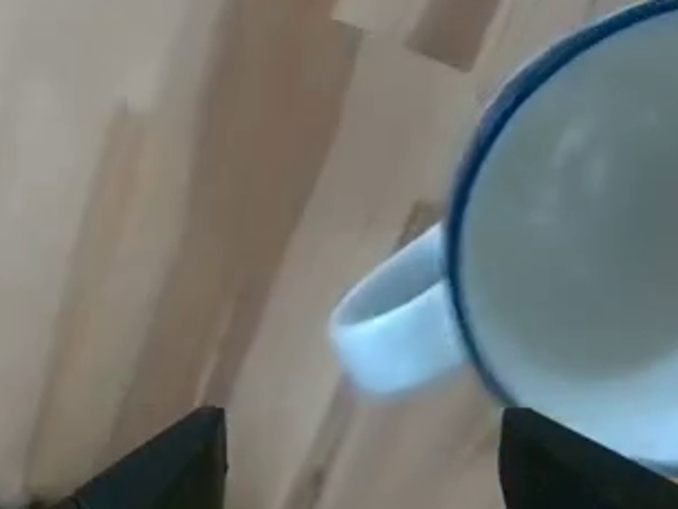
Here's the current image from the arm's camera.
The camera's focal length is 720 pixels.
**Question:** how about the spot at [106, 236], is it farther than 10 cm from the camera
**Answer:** yep

